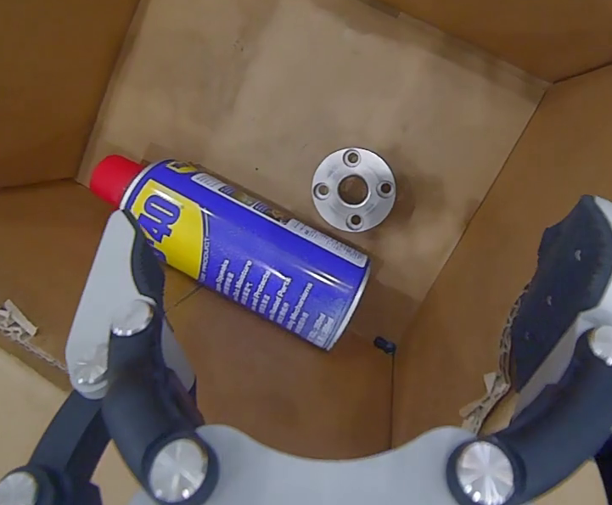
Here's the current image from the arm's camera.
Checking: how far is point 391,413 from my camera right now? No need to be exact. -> 242mm.
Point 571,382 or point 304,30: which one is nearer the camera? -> Going with point 571,382.
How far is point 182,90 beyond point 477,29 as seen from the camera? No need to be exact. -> 89mm.
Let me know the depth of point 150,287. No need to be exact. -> Somewhere near 102mm.
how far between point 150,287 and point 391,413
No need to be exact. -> 184mm or so.
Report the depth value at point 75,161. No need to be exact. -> Around 326mm.
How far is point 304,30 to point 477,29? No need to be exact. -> About 117mm, straight-line.
